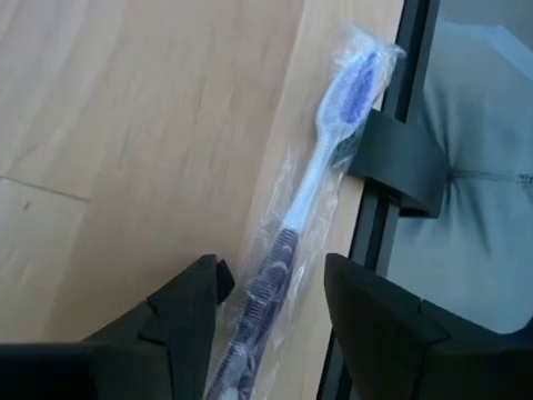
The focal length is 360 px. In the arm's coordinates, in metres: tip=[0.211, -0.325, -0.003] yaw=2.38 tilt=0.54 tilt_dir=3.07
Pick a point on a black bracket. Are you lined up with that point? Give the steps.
Black bracket: pixel (399, 167)
Going straight down, the gripper lands at: (264, 265)
Offset right in the image ≈ 0.050 m
Offset up in the image ≈ 0.031 m
Image right, in the arm's axes = (cos(yaw), sin(yaw)) = (cos(2.38), sin(2.38)) = (-0.724, 0.690)
Image up, in the arm's axes = (-sin(yaw), cos(yaw)) = (-0.690, -0.724)
Move = offset right × image right + offset up × image up = 0.050 × (-0.724, 0.690) + 0.031 × (-0.690, -0.724) = (-0.058, 0.012) m
Target = tip + move = (0.211, -0.325) + (-0.058, 0.012) = (0.153, -0.313) m
Length of the move = √((-0.058)² + 0.012²) = 0.059 m
Lined up (within 0.02 m)? 0.059 ≥ 0.02, so no
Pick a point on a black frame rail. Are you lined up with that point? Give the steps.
Black frame rail: pixel (371, 222)
Going straight down, the gripper lands at: (264, 265)
Offset right in the image ≈ 0.044 m
Offset up in the image ≈ 0.012 m
Image right, in the arm's axes = (cos(yaw), sin(yaw)) = (cos(2.38), sin(2.38)) = (-0.724, 0.690)
Image up, in the arm's axes = (-sin(yaw), cos(yaw)) = (-0.690, -0.724)
Move = offset right × image right + offset up × image up = 0.044 × (-0.724, 0.690) + 0.012 × (-0.690, -0.724) = (-0.040, 0.022) m
Target = tip + move = (0.211, -0.325) + (-0.040, 0.022) = (0.171, -0.303) m
Length of the move = √((-0.040)² + 0.022²) = 0.046 m
Lined up (within 0.02 m)? 0.046 ≥ 0.02, so no
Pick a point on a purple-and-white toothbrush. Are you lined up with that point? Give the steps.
Purple-and-white toothbrush: pixel (320, 145)
Going straight down, the gripper lands at: (264, 265)
Offset right in the image ≈ 0.021 m
Offset up in the image ≈ 0.038 m
Image right, in the arm's axes = (cos(yaw), sin(yaw)) = (cos(2.38), sin(2.38)) = (-0.724, 0.690)
Image up, in the arm's axes = (-sin(yaw), cos(yaw)) = (-0.690, -0.724)
Move = offset right × image right + offset up × image up = 0.021 × (-0.724, 0.690) + 0.038 × (-0.690, -0.724) = (-0.041, -0.013) m
Target = tip + move = (0.211, -0.325) + (-0.041, -0.013) = (0.170, -0.338) m
Length of the move = √((-0.041)² + (-0.013)²) = 0.043 m
Lined up (within 0.02 m)? 0.043 ≥ 0.02, so no
